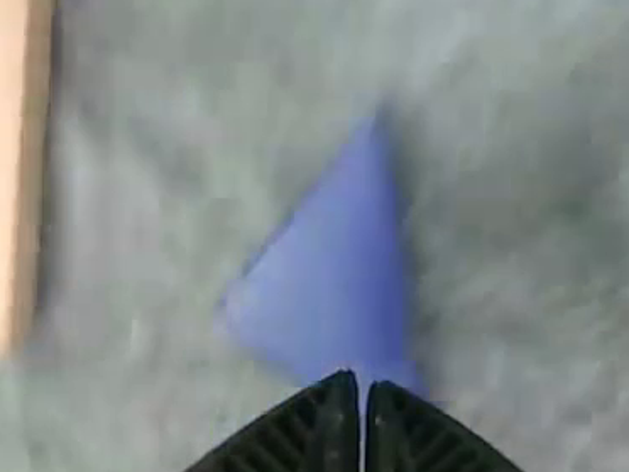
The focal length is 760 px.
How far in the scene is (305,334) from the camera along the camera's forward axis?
14.6 centimetres

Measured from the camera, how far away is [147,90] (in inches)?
5.44

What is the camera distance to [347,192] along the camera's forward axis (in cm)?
13.8

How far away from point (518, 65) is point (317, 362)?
0.218ft

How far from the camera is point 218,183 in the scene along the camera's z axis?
14.1cm

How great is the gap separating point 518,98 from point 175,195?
0.063 meters

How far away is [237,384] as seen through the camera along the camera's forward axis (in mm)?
151

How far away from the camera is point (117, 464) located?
0.159 m

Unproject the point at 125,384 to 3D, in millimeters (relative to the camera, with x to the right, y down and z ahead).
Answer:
(-36, 29, 154)

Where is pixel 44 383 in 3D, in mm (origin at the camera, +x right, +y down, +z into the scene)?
(-52, 29, 155)

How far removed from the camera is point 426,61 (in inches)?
5.15

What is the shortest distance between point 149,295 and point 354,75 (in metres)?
0.056

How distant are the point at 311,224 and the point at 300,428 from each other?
0.041 m

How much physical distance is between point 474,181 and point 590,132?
0.072 feet

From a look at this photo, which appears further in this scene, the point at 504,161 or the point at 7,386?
the point at 7,386

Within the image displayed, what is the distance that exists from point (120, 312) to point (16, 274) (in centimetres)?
1.9

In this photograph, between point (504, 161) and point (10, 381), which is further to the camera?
point (10, 381)

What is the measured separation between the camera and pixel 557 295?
0.451 feet

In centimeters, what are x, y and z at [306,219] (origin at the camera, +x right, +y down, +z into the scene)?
(-0.1, -0.3, 14.0)

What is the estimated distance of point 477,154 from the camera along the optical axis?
0.133 meters
